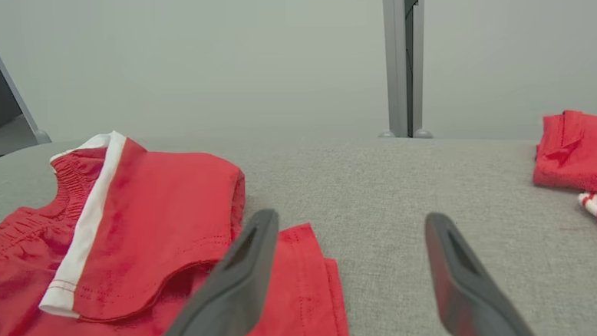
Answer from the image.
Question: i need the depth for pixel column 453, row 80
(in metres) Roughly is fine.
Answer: approximately 0.66 metres

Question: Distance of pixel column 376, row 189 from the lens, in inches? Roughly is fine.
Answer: approximately 13 inches

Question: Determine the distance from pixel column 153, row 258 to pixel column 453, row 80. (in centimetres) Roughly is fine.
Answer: approximately 59 centimetres

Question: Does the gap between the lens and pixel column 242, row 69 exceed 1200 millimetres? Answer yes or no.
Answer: no

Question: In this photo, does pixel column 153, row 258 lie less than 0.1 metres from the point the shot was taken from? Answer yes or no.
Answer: no

